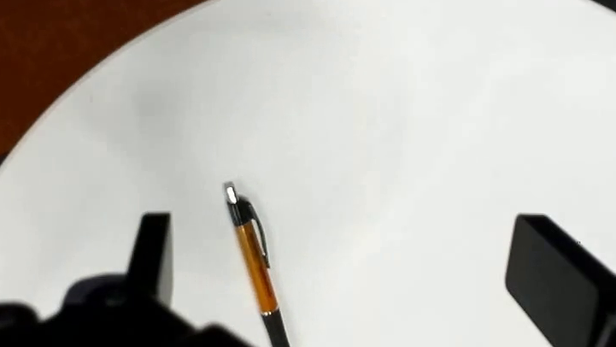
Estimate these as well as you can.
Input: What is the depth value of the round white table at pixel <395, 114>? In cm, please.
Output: I'd say 39.5 cm.
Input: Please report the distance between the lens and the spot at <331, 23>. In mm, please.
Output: Close to 368 mm.
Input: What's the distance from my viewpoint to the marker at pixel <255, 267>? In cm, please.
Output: 39.5 cm.
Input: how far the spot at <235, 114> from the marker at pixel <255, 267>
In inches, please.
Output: It's about 3.9 in.
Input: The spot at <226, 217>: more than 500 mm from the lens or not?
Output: no
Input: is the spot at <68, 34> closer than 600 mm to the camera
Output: no
